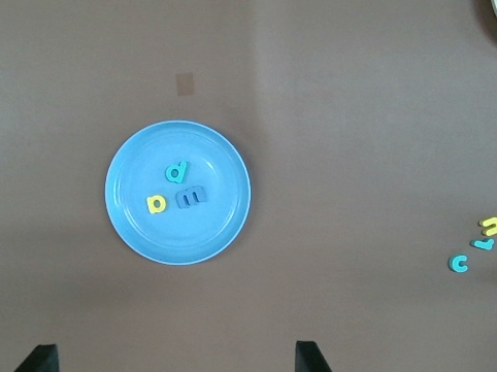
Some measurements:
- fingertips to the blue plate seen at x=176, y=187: 41 centimetres
